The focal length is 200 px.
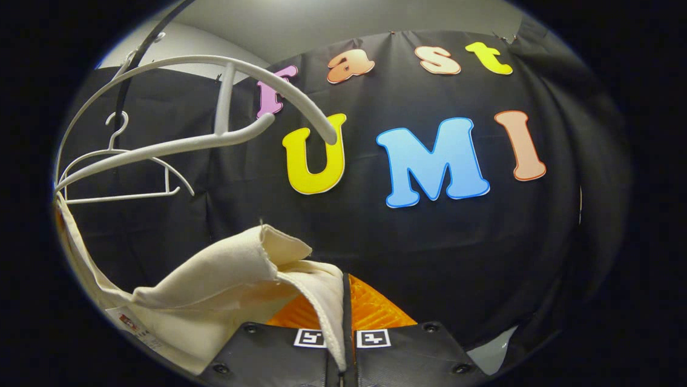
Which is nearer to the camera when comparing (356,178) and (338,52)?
(356,178)

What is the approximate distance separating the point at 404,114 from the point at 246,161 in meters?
0.701

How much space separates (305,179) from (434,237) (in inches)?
19.20

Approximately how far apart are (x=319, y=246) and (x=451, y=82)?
84.3 cm

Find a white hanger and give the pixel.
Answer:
[128, 176]

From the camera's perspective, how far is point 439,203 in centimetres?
52.8

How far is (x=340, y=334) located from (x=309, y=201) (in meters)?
0.612

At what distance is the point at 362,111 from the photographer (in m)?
0.652

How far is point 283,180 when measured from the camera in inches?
28.30

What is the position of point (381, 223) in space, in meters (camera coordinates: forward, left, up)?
(0.579, -0.115, -0.103)

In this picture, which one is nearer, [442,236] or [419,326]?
[419,326]

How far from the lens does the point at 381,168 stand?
603 millimetres

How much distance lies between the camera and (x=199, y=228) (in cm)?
70.5

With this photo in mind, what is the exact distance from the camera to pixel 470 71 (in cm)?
49.9

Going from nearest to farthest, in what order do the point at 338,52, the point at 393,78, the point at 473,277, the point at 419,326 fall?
the point at 419,326, the point at 473,277, the point at 393,78, the point at 338,52

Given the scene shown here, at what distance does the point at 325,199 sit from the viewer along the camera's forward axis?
649mm

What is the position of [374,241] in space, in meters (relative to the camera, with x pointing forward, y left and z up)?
(0.577, -0.096, -0.170)

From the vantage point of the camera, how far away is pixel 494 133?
469 millimetres
